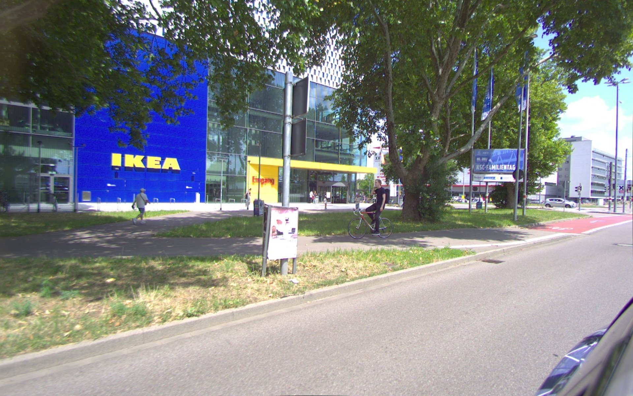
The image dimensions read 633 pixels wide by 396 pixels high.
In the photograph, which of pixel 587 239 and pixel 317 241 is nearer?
pixel 317 241

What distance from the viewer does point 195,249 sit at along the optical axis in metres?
8.57

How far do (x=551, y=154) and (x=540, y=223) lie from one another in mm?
20756

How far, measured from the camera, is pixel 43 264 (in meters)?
6.48

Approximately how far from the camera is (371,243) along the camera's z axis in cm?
956

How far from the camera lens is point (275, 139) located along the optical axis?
52.1m

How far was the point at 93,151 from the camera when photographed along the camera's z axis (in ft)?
90.7

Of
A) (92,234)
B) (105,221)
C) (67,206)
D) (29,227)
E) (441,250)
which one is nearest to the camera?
(441,250)

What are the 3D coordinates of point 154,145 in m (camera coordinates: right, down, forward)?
(-14.74, -4.41, 30.56)

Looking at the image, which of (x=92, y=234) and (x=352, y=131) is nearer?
(x=92, y=234)

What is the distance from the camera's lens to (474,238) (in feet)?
35.2

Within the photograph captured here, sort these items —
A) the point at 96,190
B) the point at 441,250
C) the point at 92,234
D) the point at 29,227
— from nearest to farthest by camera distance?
the point at 441,250 → the point at 92,234 → the point at 29,227 → the point at 96,190

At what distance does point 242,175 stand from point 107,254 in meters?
28.7

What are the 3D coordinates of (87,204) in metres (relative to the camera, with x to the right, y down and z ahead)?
(-18.57, 0.78, 27.06)

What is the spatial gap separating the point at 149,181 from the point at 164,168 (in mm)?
1776

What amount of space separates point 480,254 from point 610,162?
4976 cm

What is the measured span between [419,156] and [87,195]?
88.3ft

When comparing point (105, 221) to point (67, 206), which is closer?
point (105, 221)

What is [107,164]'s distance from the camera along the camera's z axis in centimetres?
2829

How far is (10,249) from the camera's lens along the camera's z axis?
27.8 ft

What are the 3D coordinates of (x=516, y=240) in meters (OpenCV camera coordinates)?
(6.58, 1.43, 10.52)

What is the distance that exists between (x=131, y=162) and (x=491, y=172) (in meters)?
29.3

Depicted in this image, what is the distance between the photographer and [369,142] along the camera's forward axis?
17316mm
